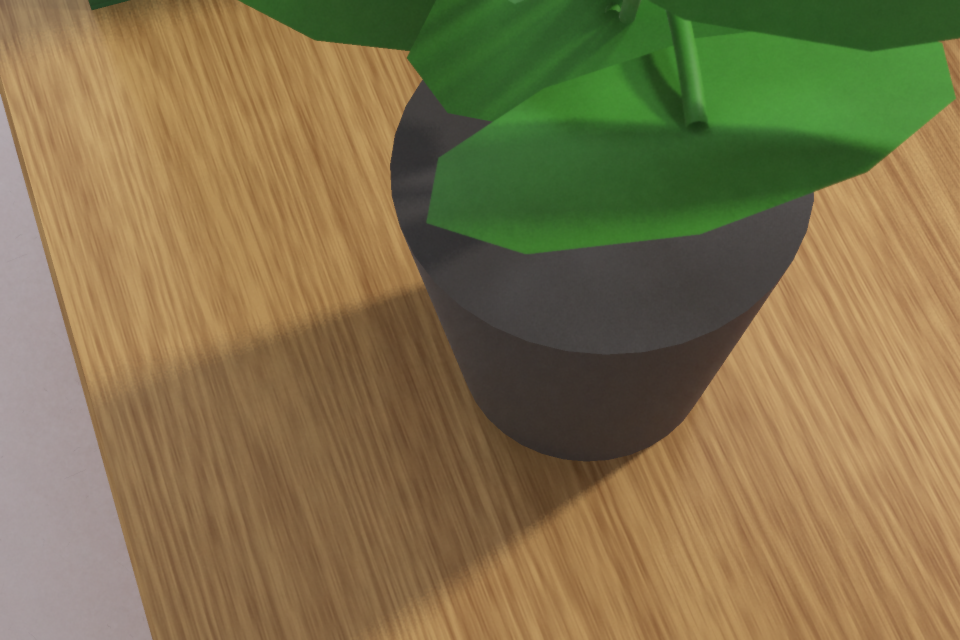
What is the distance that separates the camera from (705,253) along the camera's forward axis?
46.9 cm

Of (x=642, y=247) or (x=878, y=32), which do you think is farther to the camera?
(x=642, y=247)

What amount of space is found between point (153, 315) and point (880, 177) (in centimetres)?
25.8

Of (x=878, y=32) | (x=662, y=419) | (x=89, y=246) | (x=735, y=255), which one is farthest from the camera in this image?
(x=89, y=246)

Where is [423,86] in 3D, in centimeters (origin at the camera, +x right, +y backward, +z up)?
(-1.6, -49.8, 6.7)

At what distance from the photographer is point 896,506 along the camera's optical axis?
548 millimetres

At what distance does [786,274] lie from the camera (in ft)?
1.937

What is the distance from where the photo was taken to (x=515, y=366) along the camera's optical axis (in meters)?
0.483

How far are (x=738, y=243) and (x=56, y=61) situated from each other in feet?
0.956

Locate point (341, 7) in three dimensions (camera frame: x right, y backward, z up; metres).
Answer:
(-0.035, -0.430, 0.078)

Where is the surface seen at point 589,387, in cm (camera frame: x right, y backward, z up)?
(3.1, -48.3, -1.9)

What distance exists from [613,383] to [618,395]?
0.012 meters

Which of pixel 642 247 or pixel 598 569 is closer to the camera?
pixel 642 247

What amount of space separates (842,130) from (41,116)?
0.402m

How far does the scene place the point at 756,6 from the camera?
29.0cm

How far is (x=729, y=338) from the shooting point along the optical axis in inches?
18.89

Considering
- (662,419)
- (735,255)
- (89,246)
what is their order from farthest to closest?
(89,246) > (662,419) > (735,255)

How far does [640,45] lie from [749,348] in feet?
0.661

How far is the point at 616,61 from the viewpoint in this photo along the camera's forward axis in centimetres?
39.7

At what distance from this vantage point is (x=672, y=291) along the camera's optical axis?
1.521ft

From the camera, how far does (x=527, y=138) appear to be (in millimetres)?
298

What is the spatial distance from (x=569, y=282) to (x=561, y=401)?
47 mm
